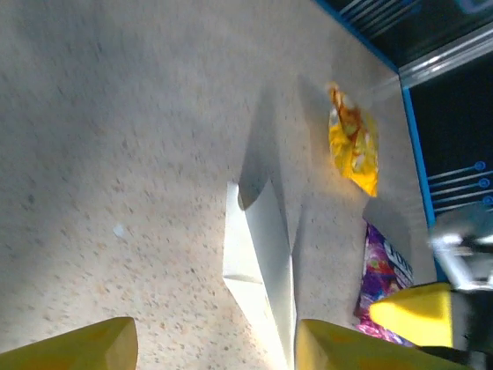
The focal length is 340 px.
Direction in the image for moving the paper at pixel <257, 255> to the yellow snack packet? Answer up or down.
Up.
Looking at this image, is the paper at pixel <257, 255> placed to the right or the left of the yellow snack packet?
Left.
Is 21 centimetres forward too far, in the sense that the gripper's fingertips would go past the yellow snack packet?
No.
